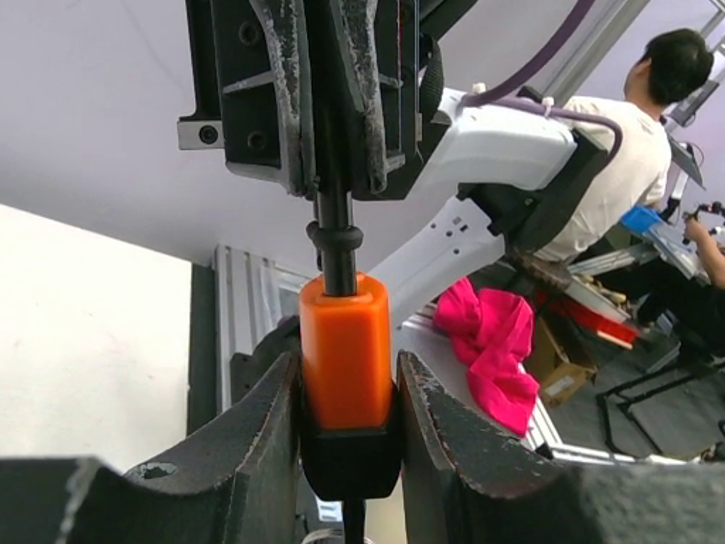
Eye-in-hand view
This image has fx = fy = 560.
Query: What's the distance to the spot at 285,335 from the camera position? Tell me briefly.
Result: The spot at 285,335 has a depth from the camera of 51.7 cm.
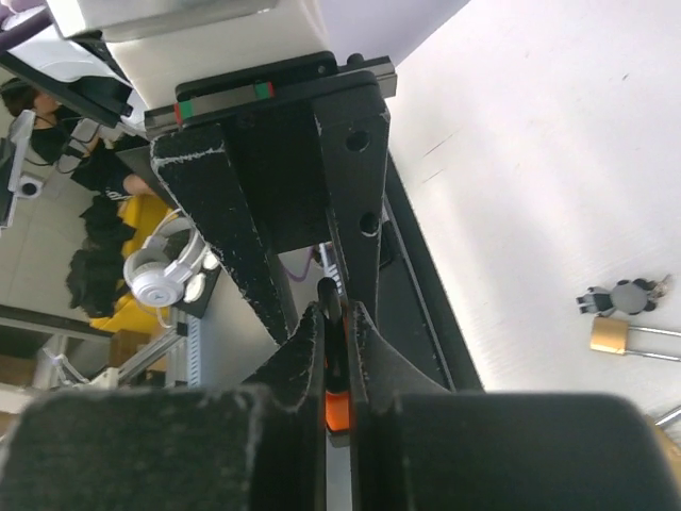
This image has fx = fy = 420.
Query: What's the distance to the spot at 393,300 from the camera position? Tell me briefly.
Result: The spot at 393,300 has a depth from the camera of 53.3 cm.
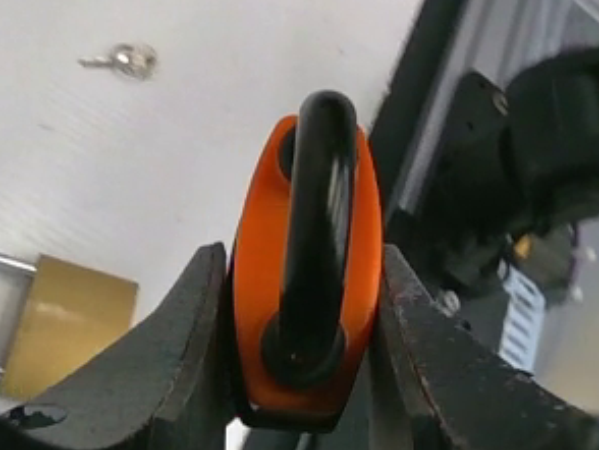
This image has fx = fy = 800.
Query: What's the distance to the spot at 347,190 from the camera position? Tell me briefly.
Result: The spot at 347,190 has a depth from the camera of 10.6 cm.
